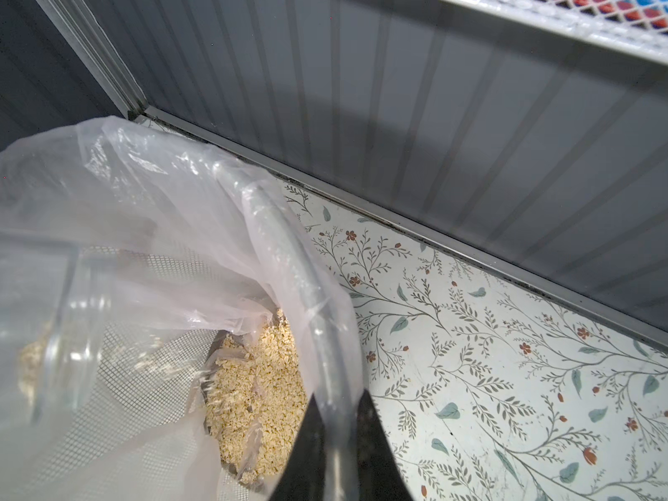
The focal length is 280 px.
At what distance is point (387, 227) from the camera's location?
482 millimetres

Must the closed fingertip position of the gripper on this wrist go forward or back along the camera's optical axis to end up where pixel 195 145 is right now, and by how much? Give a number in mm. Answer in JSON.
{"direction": "forward", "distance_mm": 40}

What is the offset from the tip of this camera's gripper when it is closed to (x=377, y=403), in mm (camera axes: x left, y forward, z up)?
(-54, 277, -140)

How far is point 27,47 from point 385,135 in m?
0.592

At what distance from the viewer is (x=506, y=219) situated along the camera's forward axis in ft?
1.284

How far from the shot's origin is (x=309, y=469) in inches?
2.51

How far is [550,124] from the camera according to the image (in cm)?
26.4

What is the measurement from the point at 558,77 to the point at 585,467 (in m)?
0.420

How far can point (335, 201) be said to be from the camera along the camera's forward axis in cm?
50.7

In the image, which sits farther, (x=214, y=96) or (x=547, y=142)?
(x=214, y=96)

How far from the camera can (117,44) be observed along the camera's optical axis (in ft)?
1.714

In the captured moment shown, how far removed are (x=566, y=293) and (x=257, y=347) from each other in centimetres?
47.0

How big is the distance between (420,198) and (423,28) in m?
0.227

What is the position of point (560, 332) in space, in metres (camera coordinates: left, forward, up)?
(-0.336, 0.402, -0.112)

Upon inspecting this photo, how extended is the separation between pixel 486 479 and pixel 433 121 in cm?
40.8

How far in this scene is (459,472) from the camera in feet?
1.113

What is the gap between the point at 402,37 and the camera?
272 millimetres

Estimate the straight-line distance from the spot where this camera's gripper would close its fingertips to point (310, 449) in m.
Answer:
0.029

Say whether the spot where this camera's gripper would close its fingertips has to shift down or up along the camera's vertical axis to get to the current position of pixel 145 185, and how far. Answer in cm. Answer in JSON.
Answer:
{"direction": "up", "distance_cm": 8.3}

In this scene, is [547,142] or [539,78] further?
[547,142]

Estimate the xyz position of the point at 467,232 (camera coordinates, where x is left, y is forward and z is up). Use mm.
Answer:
(-222, 455, 28)

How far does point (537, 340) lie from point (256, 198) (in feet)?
1.506

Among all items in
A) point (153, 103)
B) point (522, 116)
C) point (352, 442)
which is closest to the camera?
point (352, 442)

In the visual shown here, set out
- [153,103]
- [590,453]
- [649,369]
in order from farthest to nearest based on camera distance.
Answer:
[153,103], [649,369], [590,453]

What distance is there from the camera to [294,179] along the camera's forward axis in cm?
52.6

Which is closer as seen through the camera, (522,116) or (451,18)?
(451,18)

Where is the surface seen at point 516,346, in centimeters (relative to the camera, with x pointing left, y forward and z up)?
(-26.5, 39.7, -12.9)
